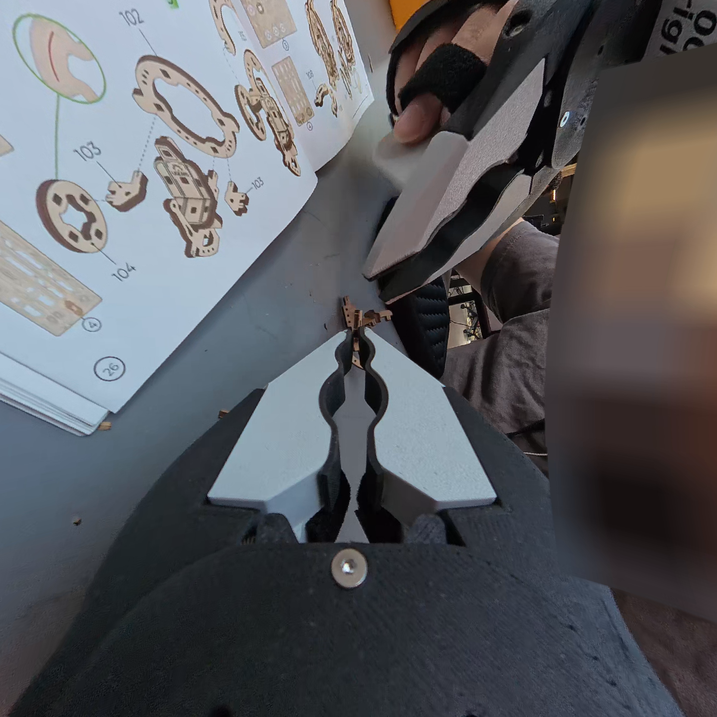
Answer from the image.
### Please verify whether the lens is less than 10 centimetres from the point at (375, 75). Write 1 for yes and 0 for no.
0

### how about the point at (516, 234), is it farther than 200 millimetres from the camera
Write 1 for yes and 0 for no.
1

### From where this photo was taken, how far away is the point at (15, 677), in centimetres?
Depth: 6.3 centimetres.

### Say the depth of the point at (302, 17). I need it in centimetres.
The depth is 14.8 centimetres.

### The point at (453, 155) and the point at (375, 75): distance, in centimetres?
It comes to 21.6 centimetres.

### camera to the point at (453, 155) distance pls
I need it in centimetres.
Estimated at 11.8 centimetres.

